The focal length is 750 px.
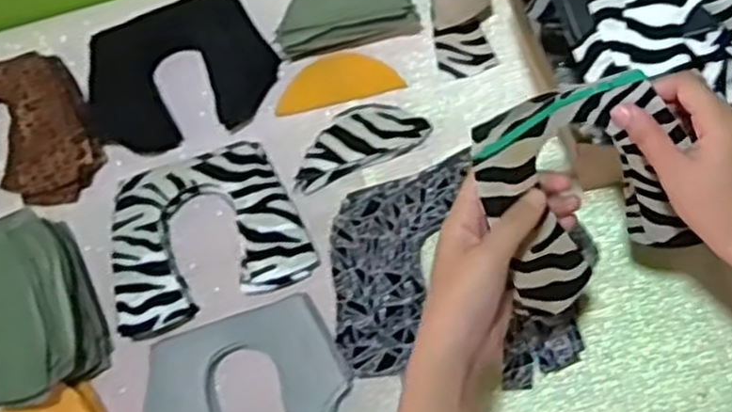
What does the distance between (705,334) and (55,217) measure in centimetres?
55.5

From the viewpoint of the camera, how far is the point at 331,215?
656 millimetres

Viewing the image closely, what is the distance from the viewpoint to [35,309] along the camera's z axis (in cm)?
65.7

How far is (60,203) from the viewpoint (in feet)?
2.41

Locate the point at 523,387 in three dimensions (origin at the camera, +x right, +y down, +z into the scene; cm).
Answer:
(12.5, 14.1, 58.3)

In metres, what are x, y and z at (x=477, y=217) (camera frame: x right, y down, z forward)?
(0.068, 0.007, 0.444)

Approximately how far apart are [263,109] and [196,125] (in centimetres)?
5.9

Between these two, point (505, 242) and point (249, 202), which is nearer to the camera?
point (505, 242)

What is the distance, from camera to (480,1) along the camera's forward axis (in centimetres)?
63.4

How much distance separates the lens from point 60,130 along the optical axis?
736 mm

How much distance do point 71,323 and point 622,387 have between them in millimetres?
424

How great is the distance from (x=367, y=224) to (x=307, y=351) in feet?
0.35

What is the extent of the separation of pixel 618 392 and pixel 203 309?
344 mm

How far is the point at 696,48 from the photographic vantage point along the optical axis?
0.48 m

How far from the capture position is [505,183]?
44.6cm

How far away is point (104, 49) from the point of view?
0.74 m

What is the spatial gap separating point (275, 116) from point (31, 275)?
8.58 inches

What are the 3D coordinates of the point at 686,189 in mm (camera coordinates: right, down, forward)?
(182, -8, 401)

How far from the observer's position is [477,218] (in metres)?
0.44
